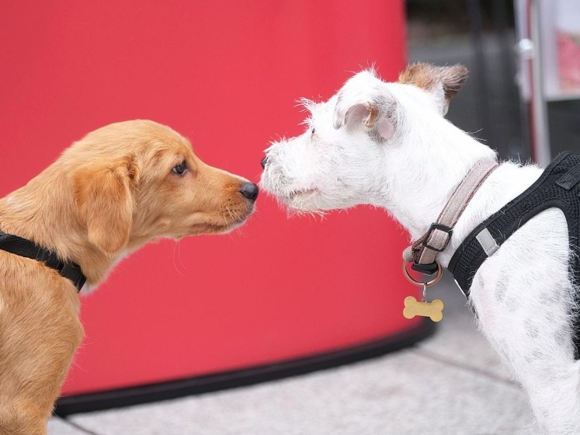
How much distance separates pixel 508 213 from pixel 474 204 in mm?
142

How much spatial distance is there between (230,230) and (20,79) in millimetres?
1589

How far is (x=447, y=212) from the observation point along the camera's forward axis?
2.85 m

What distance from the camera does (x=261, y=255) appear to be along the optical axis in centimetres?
464

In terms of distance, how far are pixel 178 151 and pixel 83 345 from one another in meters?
1.51

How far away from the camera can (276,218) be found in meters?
4.63

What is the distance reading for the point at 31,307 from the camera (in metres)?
2.90

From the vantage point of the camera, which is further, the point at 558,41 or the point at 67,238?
the point at 558,41

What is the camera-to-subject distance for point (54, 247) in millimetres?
3014

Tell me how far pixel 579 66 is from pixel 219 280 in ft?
8.93

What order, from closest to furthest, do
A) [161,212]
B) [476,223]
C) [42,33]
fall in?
[476,223]
[161,212]
[42,33]

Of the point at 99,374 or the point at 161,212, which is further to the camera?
the point at 99,374

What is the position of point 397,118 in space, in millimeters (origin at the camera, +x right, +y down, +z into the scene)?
(401, -371, 2938)

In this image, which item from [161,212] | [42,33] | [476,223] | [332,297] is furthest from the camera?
[332,297]

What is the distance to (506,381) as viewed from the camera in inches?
186

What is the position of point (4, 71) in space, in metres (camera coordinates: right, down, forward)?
(-1.52, -0.78, 4.14)

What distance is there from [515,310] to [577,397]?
1.19ft

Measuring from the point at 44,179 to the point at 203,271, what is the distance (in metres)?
1.55

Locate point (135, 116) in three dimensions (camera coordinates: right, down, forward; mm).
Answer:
(-845, -550, 4264)

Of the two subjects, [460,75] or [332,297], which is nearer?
[460,75]

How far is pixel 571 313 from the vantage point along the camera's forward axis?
2666mm

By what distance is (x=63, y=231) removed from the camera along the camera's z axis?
9.99 ft

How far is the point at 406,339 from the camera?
5.27 m
